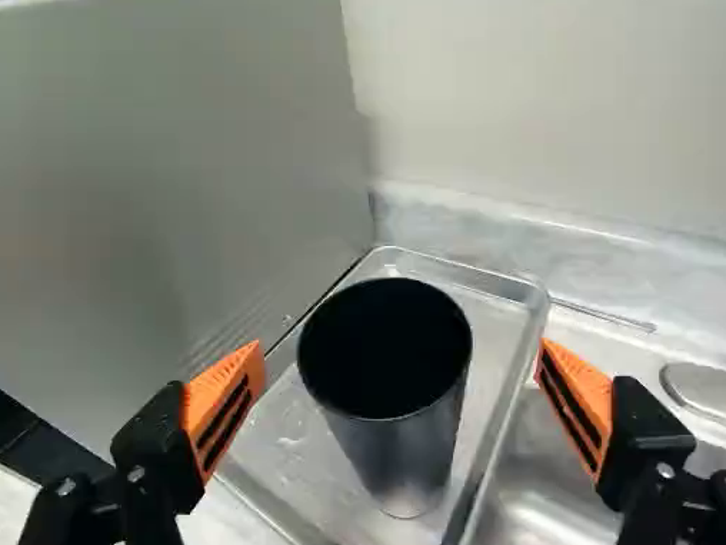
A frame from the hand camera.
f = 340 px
Estimate depth: the spot at pixel column 623, row 369.
312 mm
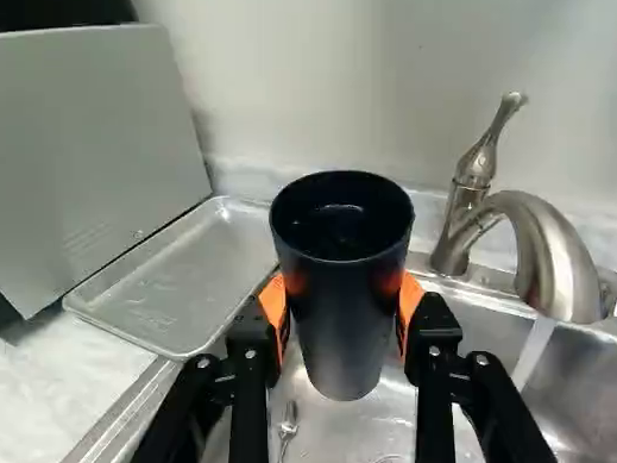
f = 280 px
Estimate depth: the tap seen at column 549, row 249.
179 mm
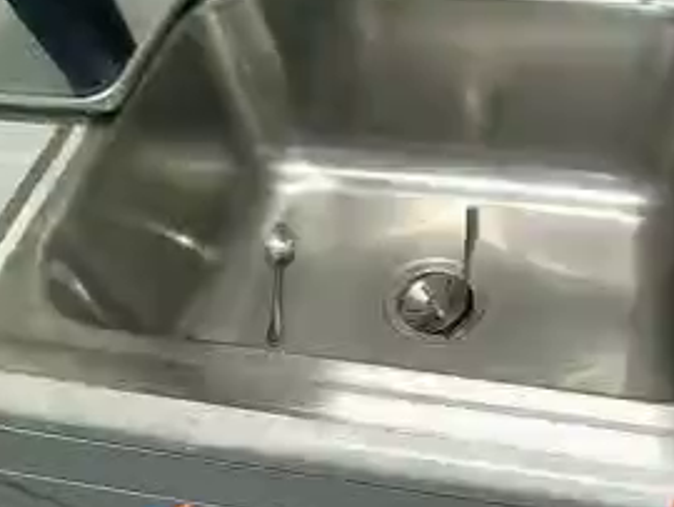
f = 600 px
Estimate depth: the small spoon seen at column 280, row 258.
725 mm
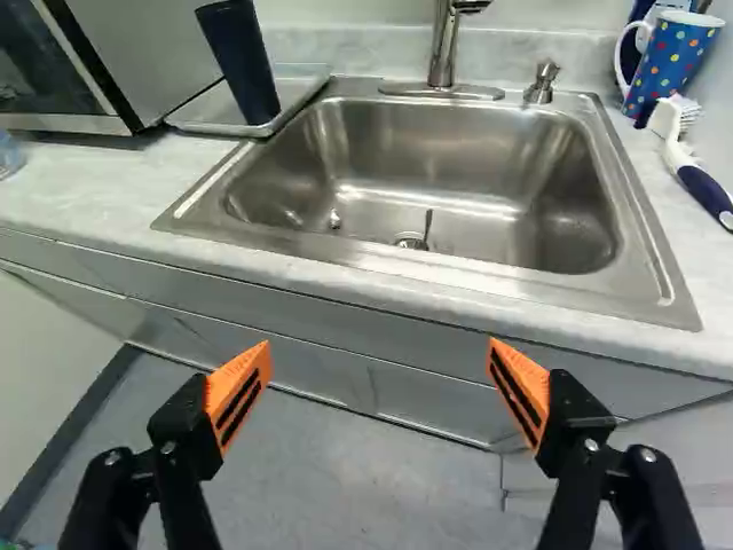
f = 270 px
Estimate depth: the small soap pump seen at column 544, row 84.
501 mm
